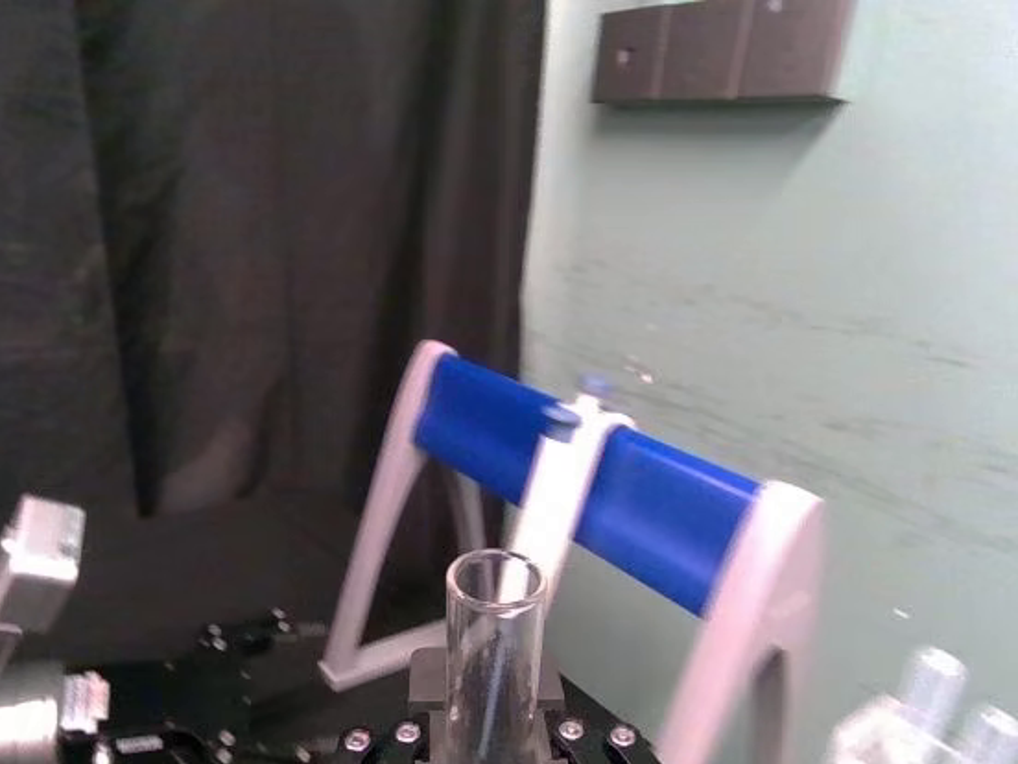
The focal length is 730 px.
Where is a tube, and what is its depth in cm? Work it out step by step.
Position in the image: (495, 637)
Edge pixels: (448, 682), (538, 683)
Size in the image = sqrt((538 - 448)^2 + (683 - 682)^2) = 90 px
Actual size: about 1.7 cm
Distance = focal length * actual size / size in the image = 730 * 1.7 / 90 = 13.8 cm
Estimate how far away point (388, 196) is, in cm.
81.3
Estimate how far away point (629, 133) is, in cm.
79.5
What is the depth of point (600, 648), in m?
0.974
